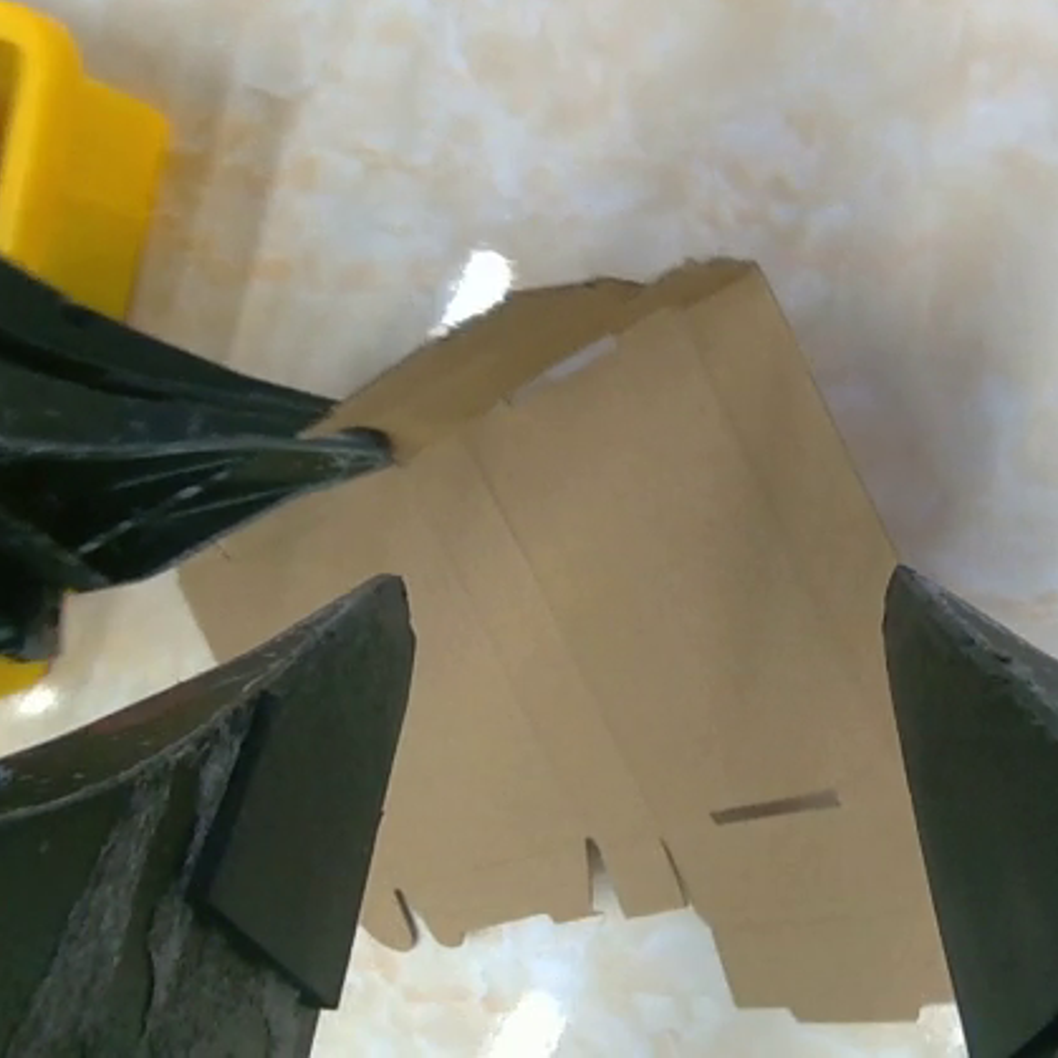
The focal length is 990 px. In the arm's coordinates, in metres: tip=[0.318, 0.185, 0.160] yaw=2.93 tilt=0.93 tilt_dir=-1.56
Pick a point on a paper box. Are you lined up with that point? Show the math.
Paper box: at (632, 534)
Where the gripper would land if it went straight down: (772, 552)
Offset right in the image ≈ -0.039 m
Offset up in the image ≈ 0.004 m
Image right, in the arm's axes = (cos(yaw), sin(yaw)) = (cos(2.93), sin(2.93)) = (-0.978, 0.210)
Image up, in the arm's axes = (-sin(yaw), cos(yaw)) = (-0.210, -0.978)
Move = offset right × image right + offset up × image up = -0.039 × (-0.978, 0.210) + 0.004 × (-0.210, -0.978) = (0.037, -0.012) m
Goal = tip + move = (0.318, 0.185) + (0.037, -0.012) = (0.355, 0.173) m
Length of the move = √(0.037² + (-0.012)²) = 0.039 m
Lined up (within 0.02 m)? 0.039 ≥ 0.02, so no
